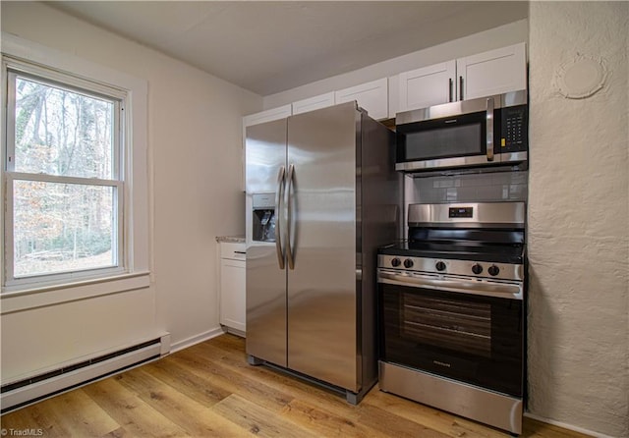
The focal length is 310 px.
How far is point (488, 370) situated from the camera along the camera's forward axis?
1.64 metres

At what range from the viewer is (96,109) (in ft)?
7.51

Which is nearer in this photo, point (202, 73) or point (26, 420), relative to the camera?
point (26, 420)

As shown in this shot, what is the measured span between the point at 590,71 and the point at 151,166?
290 cm

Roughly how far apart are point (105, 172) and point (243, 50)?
1440 millimetres

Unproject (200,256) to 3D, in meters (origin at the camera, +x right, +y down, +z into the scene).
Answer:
(-1.06, 0.35, 2.91)

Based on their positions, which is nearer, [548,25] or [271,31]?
[548,25]

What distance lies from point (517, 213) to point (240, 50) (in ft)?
7.91

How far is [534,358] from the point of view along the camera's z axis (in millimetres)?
1731

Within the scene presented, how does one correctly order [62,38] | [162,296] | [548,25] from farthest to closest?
[162,296], [62,38], [548,25]

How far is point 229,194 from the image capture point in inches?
126

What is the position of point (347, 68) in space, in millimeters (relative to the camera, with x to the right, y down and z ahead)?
(304, -1393, 2867)

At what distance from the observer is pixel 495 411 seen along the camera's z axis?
1606 millimetres

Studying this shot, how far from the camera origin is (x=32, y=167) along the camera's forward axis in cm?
196

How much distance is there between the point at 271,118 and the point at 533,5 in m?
2.11

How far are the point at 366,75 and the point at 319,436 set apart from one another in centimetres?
278

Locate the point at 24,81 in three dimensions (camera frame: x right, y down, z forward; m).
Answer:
(-1.82, -0.87, 1.95)

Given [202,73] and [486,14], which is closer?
[486,14]

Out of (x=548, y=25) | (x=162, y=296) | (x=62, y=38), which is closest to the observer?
(x=548, y=25)

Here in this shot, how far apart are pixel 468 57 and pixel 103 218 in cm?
282

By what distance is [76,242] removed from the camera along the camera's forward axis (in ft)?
7.14

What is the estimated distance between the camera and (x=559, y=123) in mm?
1646

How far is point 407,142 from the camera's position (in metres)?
2.14
